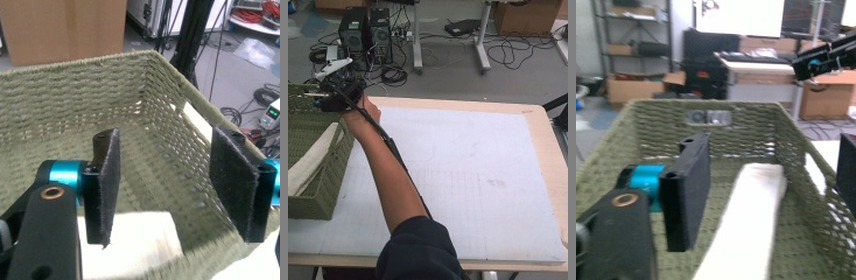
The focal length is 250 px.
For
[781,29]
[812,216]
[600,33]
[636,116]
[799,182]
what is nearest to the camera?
[812,216]

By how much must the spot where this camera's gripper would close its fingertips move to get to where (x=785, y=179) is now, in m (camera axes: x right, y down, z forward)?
(0.092, 0.058, 0.304)

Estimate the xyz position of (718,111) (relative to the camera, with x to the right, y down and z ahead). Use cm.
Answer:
(0.7, -5.4, 48.3)

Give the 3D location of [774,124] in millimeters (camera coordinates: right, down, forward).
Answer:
(112, -30, 472)

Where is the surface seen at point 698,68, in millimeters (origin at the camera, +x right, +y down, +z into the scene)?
(-176, -786, 2824)

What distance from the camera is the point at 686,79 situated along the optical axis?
2.924 meters

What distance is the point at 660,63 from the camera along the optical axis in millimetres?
3129

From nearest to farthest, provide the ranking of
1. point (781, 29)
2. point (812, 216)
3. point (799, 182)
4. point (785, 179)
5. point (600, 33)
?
point (812, 216) → point (799, 182) → point (785, 179) → point (781, 29) → point (600, 33)

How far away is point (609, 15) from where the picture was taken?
9.277 ft

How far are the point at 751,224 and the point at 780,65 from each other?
1495 mm

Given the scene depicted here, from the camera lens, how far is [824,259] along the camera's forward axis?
0.943ft

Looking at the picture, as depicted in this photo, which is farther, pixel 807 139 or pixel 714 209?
pixel 714 209

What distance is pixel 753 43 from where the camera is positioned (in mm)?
2300

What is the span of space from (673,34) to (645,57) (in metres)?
0.425

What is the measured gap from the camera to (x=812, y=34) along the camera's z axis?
1735mm

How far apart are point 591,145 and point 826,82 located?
208.6 cm

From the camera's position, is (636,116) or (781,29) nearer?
(636,116)

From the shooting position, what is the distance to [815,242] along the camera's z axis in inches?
12.20

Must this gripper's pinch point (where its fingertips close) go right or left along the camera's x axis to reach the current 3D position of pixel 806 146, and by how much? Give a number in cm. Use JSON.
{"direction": "right", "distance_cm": 9.6}

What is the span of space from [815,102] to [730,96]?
3.297 ft

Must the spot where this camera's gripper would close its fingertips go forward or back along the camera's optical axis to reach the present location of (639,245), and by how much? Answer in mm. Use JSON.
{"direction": "back", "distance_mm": 56}

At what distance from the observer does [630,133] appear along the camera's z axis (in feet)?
1.363

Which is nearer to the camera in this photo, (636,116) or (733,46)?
(636,116)

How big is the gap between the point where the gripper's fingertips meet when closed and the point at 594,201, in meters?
0.231

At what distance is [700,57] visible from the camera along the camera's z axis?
9.859 feet

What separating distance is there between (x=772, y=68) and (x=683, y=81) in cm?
133.5

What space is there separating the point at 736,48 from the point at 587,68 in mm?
1781
